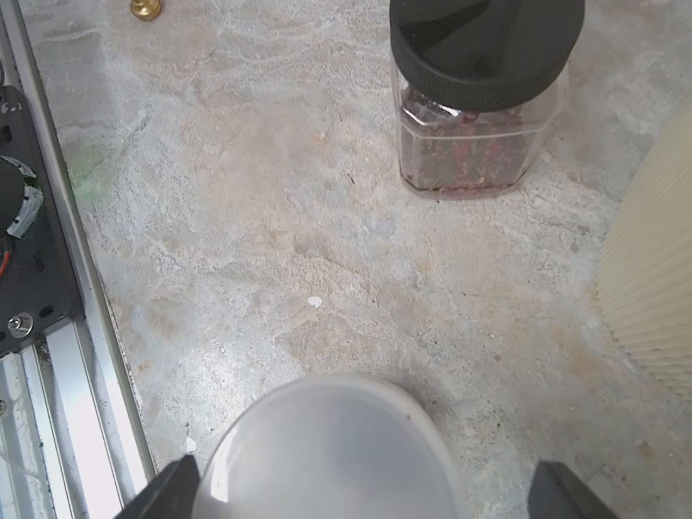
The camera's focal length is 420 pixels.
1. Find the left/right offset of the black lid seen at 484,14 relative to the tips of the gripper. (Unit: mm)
Right: 53 mm.
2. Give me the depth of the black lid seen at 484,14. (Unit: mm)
192 mm.
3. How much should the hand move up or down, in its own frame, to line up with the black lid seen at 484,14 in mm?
Up: 87 mm.
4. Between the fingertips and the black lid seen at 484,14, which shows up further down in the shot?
The fingertips.
